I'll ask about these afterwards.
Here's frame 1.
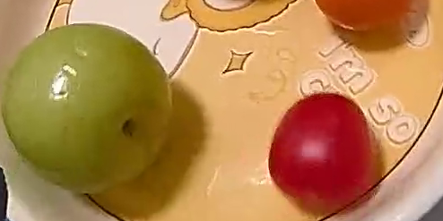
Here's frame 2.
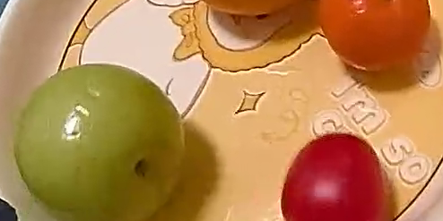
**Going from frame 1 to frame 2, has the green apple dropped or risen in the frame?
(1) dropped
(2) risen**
(1)

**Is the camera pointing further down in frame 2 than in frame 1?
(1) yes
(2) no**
(2)

